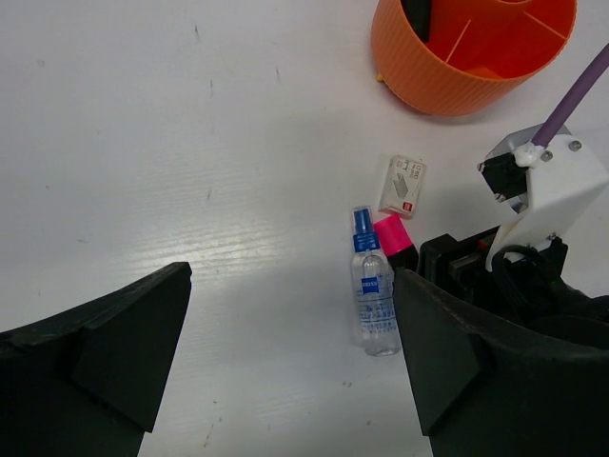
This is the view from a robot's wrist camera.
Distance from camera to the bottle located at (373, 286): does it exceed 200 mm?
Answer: yes
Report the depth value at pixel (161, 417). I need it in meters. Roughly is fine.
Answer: 0.32 m
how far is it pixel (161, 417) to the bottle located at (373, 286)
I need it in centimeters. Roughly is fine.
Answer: 21 cm
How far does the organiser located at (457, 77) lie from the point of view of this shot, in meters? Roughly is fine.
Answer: 0.28 m
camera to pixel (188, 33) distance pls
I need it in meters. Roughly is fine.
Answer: 0.35 m
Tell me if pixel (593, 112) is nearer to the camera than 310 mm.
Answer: no
